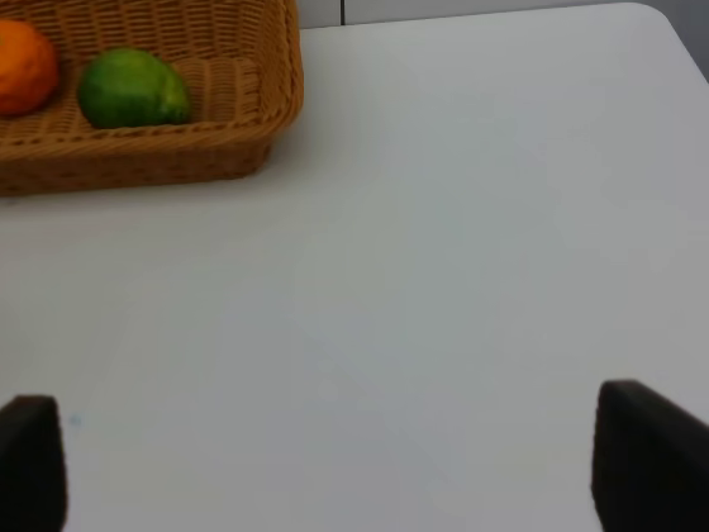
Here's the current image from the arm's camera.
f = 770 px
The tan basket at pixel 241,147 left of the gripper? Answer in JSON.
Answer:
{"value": true}
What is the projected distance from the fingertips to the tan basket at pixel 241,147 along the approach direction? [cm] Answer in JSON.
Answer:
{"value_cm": 41.3}
